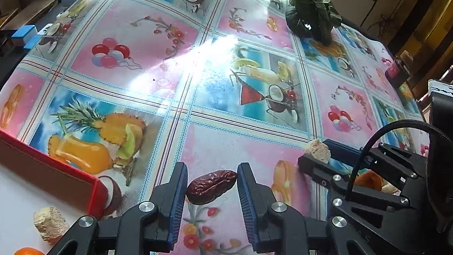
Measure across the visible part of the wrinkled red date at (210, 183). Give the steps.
Real size: about 1.6 cm
Endpoints: (206, 173), (217, 198)
Apparent size = sqrt((217 - 206)^2 + (198 - 173)^2) = 27 px
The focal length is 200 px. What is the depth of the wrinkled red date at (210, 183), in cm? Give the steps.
Distance = focal length * real size / apparent size = 200 * 1.6 / 27 = 11.9 cm
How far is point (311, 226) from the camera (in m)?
0.068
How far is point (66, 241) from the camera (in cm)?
5.2
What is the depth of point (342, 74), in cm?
29.7
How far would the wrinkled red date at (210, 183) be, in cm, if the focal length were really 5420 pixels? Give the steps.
Distance = focal length * real size / apparent size = 5420 * 1.6 / 27 = 321.2 cm
